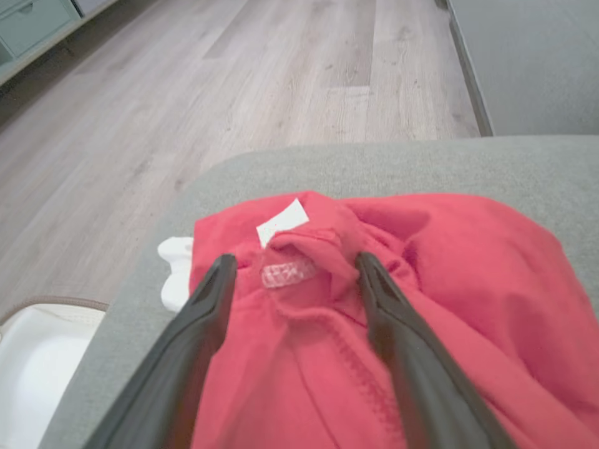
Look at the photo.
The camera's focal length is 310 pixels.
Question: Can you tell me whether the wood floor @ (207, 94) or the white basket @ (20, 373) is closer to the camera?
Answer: the white basket

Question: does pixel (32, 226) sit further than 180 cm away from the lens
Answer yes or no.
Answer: no

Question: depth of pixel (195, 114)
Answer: roughly 105.4 cm

